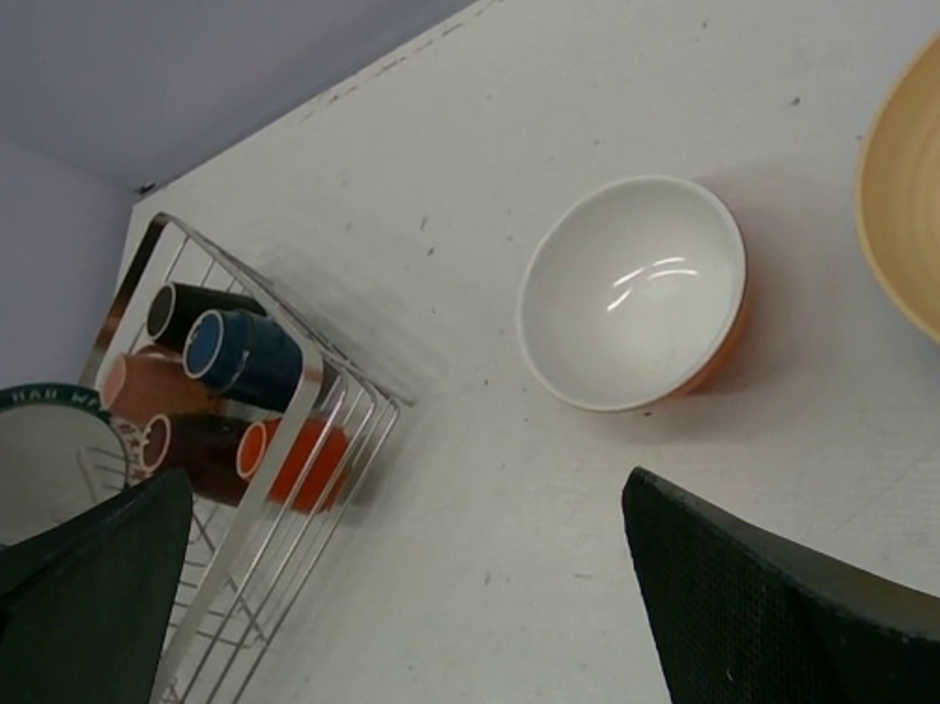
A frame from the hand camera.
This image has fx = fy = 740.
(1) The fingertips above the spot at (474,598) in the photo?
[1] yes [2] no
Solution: [1] yes
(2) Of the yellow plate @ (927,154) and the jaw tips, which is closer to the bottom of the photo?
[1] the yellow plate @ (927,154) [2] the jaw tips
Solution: [2] the jaw tips
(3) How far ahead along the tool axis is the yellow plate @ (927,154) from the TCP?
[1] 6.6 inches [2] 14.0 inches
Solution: [1] 6.6 inches
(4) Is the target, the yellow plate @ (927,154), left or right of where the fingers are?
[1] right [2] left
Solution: [1] right
